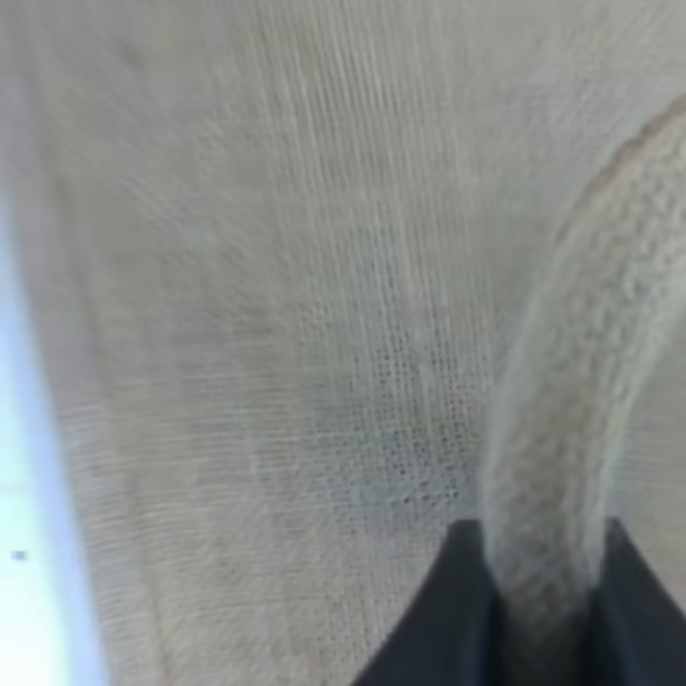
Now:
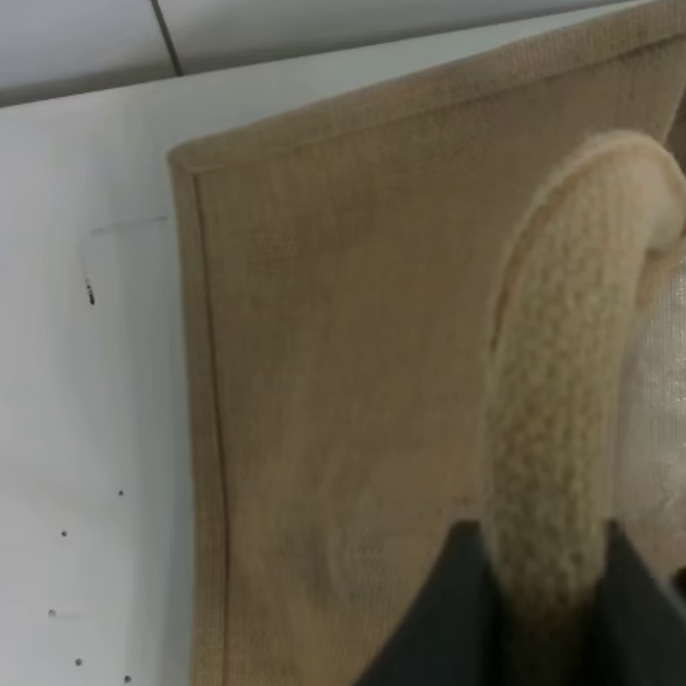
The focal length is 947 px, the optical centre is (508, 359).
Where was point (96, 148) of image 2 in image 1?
out of view
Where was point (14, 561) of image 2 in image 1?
out of view
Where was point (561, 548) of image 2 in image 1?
moved
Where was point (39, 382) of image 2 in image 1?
out of view
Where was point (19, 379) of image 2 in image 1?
out of view
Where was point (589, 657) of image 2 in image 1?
on the gripper
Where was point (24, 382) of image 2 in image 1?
out of view
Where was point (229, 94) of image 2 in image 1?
out of view
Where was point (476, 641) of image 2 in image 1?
on the gripper
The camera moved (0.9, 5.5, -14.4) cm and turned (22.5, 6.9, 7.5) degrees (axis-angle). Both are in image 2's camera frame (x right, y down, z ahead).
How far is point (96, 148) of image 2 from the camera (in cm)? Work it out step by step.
In image 1: out of view, so can't triangulate
Depth by eye ≈ 42.4 cm
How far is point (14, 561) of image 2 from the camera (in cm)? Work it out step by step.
In image 1: out of view, so can't triangulate
Depth by eye ≈ 38.4 cm
